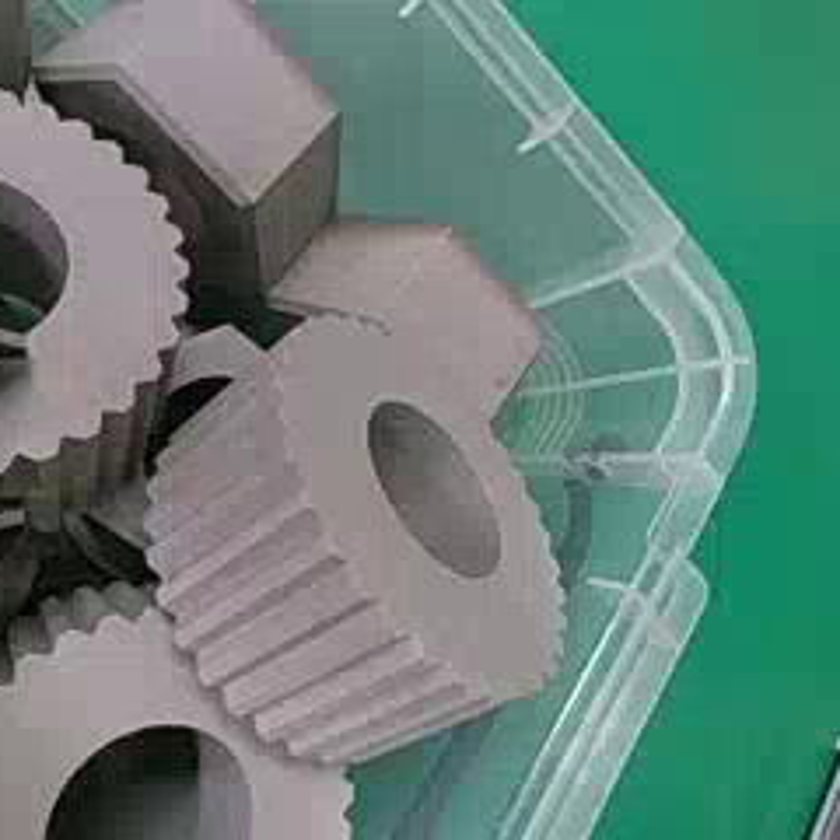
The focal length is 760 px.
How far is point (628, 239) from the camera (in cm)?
21.8
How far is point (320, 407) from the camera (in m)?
0.171
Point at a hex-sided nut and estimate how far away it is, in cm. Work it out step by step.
Position in the image: (400, 274)
Opposite edges: (311, 242), (534, 353)
Size in pixels = √((534 - 311)² + (353 - 242)²) = 249 px
True size ≈ 8.5 cm
Depth = focal length × true size / size in pixels = 760 × 8.5 / 249 = 25.9 cm
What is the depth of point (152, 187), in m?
0.232
